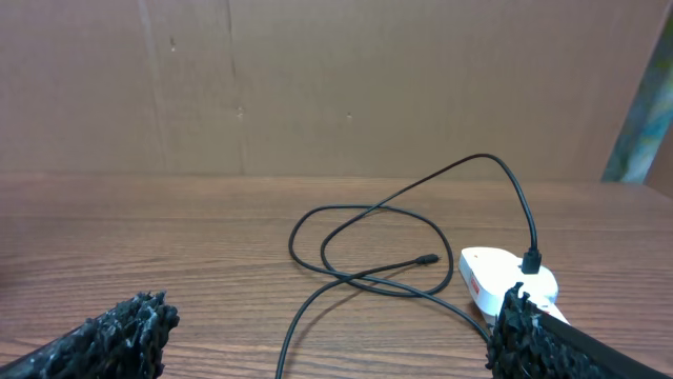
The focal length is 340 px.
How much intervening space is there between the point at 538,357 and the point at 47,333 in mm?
401

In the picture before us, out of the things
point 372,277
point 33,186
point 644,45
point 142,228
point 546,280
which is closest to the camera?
point 546,280

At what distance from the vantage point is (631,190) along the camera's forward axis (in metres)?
0.603

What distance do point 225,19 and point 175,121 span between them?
7.82 inches

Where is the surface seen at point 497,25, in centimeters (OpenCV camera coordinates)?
(25.6, -25.3, 52.8)

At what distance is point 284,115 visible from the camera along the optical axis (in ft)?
1.961

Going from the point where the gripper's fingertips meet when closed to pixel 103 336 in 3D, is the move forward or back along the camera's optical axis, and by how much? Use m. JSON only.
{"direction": "back", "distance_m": 0.025}

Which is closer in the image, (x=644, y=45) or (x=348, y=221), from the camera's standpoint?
(x=348, y=221)

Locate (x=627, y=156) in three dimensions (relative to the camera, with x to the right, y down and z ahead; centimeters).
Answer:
(53.2, -5.7, 61.2)

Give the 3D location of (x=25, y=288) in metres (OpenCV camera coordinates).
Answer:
(-0.331, 0.108, 0.363)

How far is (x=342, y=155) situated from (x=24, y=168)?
612mm

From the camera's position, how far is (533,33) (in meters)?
0.531

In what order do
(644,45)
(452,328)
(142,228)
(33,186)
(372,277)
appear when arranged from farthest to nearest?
(33,186) → (644,45) → (142,228) → (372,277) → (452,328)

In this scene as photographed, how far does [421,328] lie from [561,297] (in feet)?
0.535

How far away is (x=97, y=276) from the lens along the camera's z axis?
38.3cm

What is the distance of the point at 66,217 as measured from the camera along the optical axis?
1.634 feet

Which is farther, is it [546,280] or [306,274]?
[306,274]

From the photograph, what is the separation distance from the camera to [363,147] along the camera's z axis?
0.618m

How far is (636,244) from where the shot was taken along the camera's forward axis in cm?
45.1

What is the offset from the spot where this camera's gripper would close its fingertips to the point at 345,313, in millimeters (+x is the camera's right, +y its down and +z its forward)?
(12, 89, 242)

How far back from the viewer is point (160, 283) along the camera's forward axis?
373 mm

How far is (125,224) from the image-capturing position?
1.579ft

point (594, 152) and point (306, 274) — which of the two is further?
point (594, 152)

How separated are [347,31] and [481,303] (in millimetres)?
437

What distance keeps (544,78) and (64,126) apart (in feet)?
2.765

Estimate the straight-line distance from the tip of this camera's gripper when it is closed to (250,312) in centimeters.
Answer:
27.1

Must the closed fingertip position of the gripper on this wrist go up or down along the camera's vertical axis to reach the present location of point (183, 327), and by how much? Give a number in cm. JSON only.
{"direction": "down", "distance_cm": 9.6}
